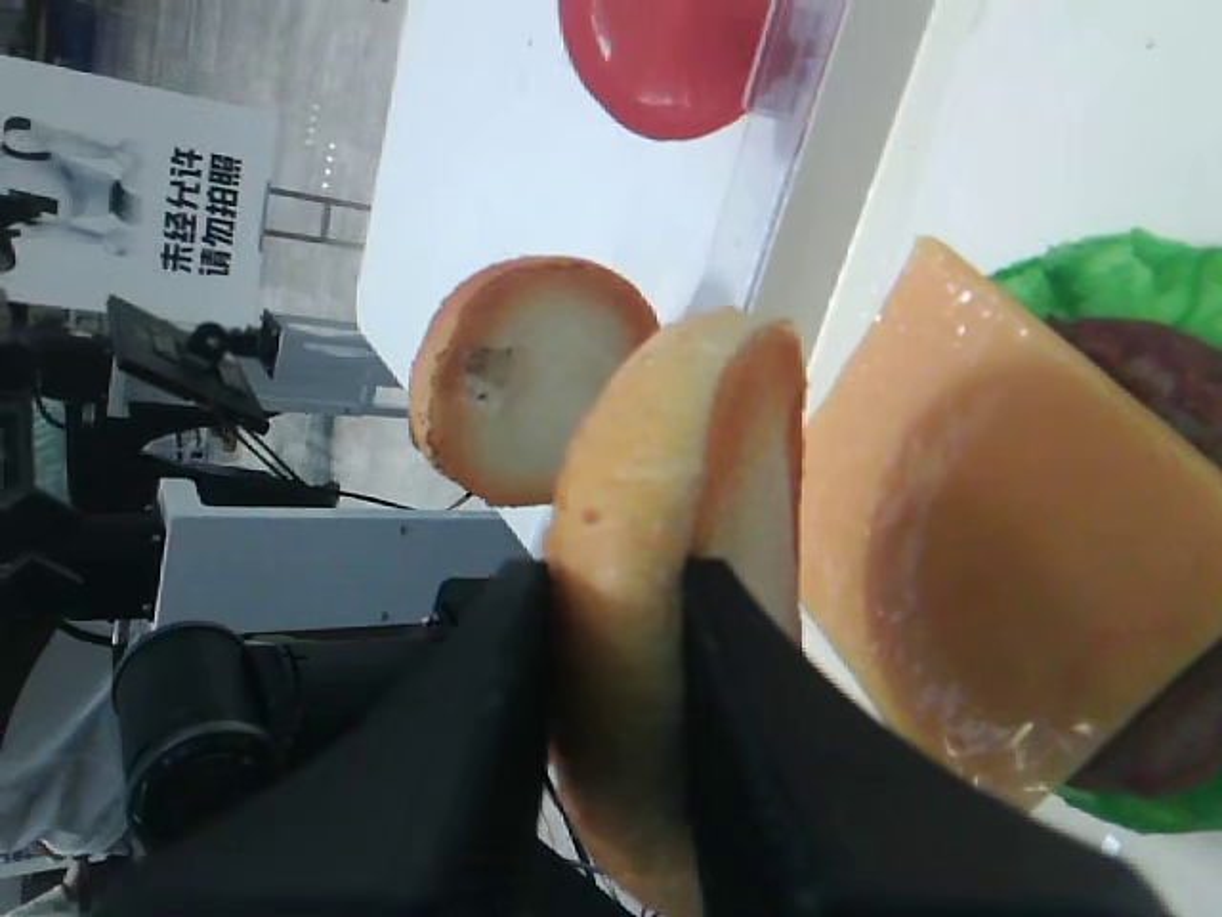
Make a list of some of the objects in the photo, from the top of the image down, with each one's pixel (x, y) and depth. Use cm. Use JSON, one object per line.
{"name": "clear plastic container", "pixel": [795, 54], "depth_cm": 27.8}
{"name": "red tomato slice", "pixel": [665, 69], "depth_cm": 29.1}
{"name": "white sign", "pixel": [153, 199], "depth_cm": 288.3}
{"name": "green lettuce leaf", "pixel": [1137, 274], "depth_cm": 19.0}
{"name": "orange cheese slice", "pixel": [1011, 554], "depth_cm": 17.5}
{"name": "brown meat patty", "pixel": [1173, 746], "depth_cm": 16.0}

